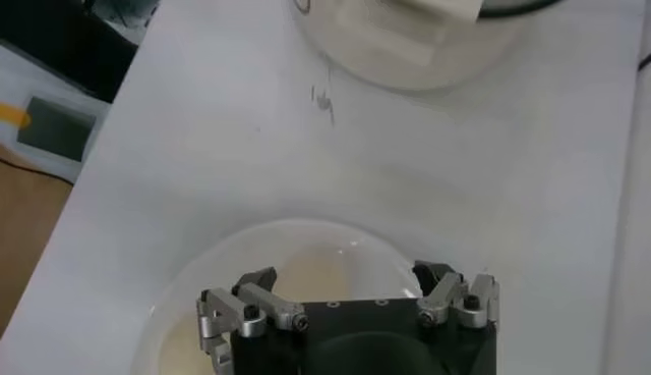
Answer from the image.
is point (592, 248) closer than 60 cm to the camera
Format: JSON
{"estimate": true}
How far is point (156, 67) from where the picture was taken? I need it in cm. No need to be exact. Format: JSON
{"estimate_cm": 37}
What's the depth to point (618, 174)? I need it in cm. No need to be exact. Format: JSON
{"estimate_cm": 43}
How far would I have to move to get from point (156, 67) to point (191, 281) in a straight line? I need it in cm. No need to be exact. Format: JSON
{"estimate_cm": 24}
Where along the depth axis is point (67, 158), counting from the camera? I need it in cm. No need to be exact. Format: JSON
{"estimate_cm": 81}
